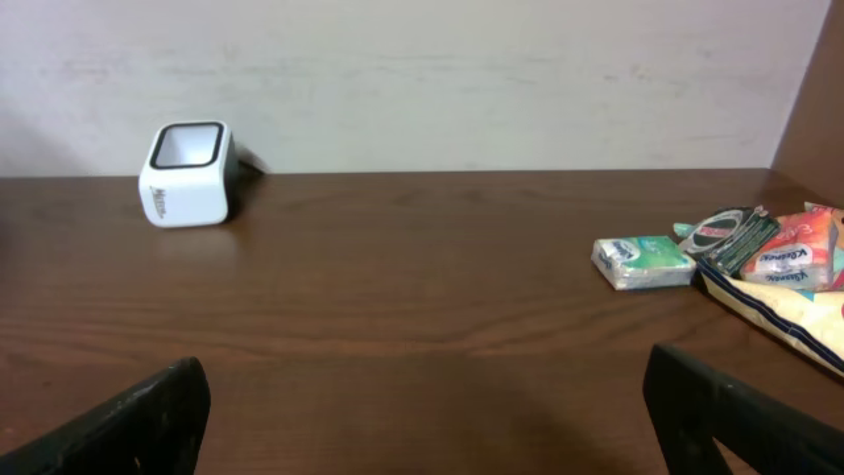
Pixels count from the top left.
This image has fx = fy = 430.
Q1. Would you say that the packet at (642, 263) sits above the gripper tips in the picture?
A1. Yes.

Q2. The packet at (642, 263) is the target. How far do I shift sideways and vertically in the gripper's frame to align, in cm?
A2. Move 20.1 cm right and 11.1 cm down.

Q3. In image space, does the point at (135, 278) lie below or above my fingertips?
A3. The point at (135, 278) appears above the fingertips in the photo.

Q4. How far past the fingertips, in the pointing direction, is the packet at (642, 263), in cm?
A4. Around 26.9 cm to go.

